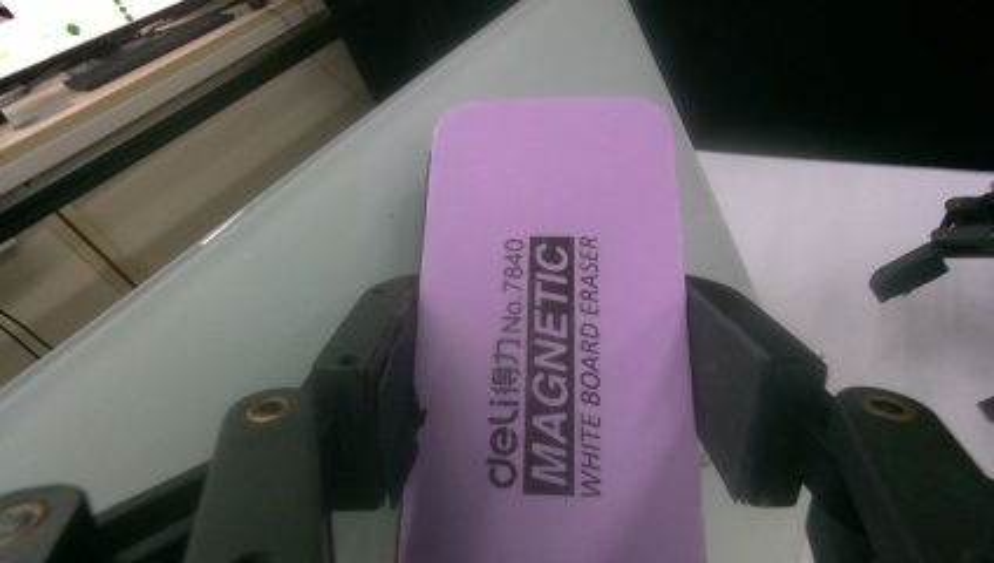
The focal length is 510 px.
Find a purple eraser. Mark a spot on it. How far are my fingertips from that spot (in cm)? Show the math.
Where the fingertips would meet: at (540, 315), depth ≈ 11.4 cm
Purple eraser: at (554, 479), depth ≈ 7.5 cm
Forward = object depth - fingertip depth = 7.5 - 11.4 = -3.9 cm
Right of the fingertips ≈ -0.1 cm
Down from the fingertips ≈ 2.2 cm
Distance = sqrt(forward^2 + right^2 + down^2) = sqrt((-3.9)^2 + (-0.1)^2 + 2.2^2) = 4.5 cm
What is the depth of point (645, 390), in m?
0.080
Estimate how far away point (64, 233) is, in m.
1.062
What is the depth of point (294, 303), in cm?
11.2
